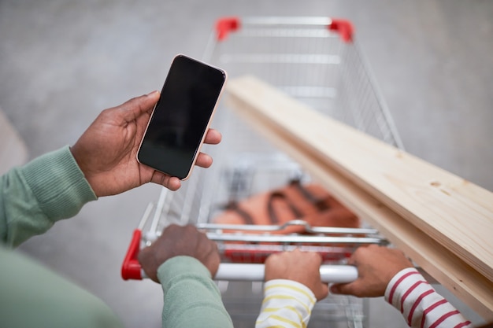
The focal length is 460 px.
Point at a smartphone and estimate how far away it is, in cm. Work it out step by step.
Pixel: (181, 117)
Edge pixels: (161, 171), (203, 62)
Span in pixels = √((203 − 161)² + (171 − 62)²) = 117 px
Actual span ≈ 16.6 cm
Depth = focal length × actual span / span in pixels = 460 × 16.6 / 117 = 65.3 cm
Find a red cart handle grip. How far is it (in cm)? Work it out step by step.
Pixel: (132, 259)
Edge pixels: (130, 278), (136, 229)
Span in pixels = √((136 − 130)² + (278 − 229)²) = 49 px
Actual span ≈ 7.6 cm
Depth = focal length × actual span / span in pixels = 460 × 7.6 / 49 = 71.3 cm
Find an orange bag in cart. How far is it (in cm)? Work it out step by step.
Pixel: (290, 208)
Edge pixels: (213, 219), (357, 216)
Span in pixels = √((357 − 213)² + (219 − 216)²) = 144 px
Actual span ≈ 31.5 cm
Depth = focal length × actual span / span in pixels = 460 × 31.5 / 144 = 100.6 cm
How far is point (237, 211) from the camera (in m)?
1.04
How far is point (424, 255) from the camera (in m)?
0.66
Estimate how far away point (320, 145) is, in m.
0.86
